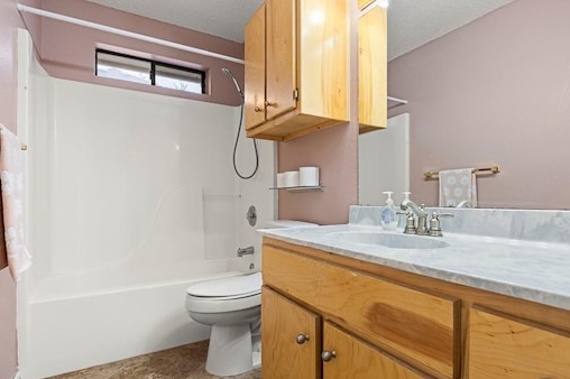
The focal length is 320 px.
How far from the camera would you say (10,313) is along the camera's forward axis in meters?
1.64

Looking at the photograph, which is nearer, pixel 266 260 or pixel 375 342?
pixel 375 342

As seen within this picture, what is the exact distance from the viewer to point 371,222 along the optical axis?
146 centimetres

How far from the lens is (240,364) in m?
1.75

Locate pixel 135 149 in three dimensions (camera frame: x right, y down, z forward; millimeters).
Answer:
(-1095, -290, 2444)

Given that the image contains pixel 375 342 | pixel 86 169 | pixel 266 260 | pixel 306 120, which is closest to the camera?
pixel 375 342

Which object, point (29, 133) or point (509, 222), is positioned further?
point (29, 133)

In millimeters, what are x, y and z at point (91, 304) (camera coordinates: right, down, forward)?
(-1130, 679, 1927)

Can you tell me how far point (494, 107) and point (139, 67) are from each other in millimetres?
2593

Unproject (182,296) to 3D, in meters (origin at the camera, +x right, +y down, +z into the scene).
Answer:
(-0.70, 0.74, 2.21)

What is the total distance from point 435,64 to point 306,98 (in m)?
0.56

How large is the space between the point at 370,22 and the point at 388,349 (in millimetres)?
1518

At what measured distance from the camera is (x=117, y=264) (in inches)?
91.1

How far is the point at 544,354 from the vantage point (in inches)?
16.9

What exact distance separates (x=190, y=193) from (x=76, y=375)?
1.34 metres

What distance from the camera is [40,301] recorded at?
71.8 inches

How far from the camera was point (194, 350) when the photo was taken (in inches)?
81.0

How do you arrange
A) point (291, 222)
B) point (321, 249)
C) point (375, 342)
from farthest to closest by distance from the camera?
point (291, 222)
point (321, 249)
point (375, 342)

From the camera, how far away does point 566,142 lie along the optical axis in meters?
0.87

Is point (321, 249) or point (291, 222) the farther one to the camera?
point (291, 222)

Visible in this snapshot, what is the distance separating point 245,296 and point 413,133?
116 cm

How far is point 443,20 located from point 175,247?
2232 millimetres

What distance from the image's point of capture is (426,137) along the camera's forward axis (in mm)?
1300
